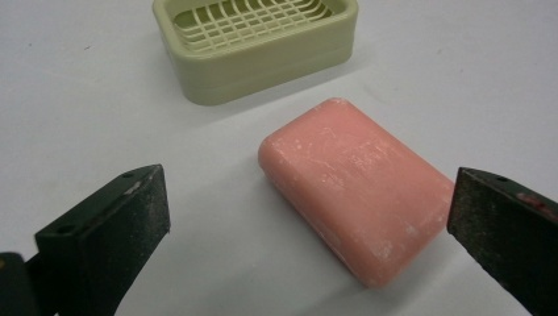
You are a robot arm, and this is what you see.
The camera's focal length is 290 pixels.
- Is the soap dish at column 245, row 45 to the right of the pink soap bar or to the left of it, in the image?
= left
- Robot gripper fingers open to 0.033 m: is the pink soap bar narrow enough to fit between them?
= no
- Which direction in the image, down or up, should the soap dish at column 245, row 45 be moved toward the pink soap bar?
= down
